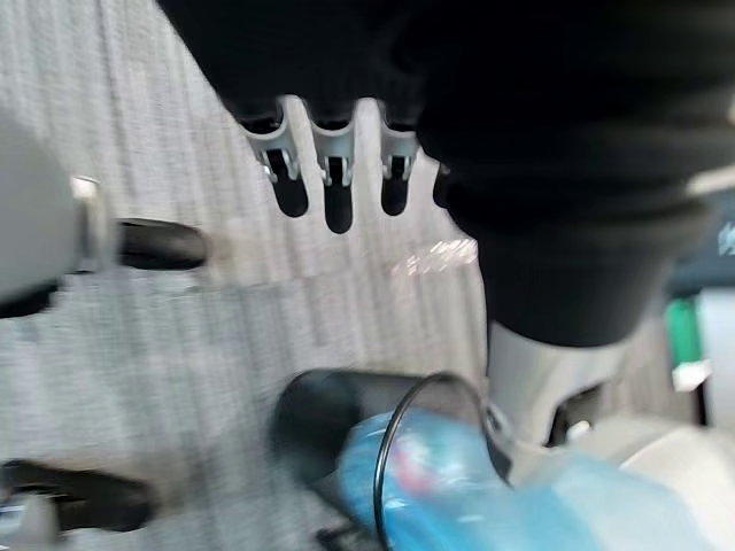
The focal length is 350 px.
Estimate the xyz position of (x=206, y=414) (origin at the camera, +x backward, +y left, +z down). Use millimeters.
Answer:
(-517, 257, 193)

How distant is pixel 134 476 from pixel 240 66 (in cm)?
58.7

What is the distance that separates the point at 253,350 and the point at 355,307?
191 mm

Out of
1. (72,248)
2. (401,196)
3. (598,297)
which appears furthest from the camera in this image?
(72,248)

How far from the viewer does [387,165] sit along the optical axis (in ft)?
0.486

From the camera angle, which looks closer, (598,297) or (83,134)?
(598,297)

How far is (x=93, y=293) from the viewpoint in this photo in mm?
461

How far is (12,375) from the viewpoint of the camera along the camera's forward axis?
0.414m

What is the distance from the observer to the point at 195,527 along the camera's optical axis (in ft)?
1.650

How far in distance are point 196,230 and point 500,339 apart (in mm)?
551

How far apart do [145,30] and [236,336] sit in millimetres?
466

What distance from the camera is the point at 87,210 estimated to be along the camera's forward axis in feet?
0.773

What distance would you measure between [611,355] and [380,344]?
61.9cm

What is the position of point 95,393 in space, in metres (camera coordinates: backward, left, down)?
(-0.455, 0.371, 0.142)

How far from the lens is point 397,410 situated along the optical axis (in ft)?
1.062

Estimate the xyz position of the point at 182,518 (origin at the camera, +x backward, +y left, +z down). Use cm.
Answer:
(-49.4, 28.1, 33.2)

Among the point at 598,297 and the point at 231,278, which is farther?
the point at 231,278

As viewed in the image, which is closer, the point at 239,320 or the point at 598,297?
the point at 598,297

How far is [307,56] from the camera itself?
63mm

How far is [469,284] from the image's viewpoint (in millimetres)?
791

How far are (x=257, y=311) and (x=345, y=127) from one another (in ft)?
1.560

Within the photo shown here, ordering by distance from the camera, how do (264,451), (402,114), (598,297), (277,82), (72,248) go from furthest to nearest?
(264,451)
(72,248)
(402,114)
(277,82)
(598,297)

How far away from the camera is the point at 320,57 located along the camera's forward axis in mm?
63
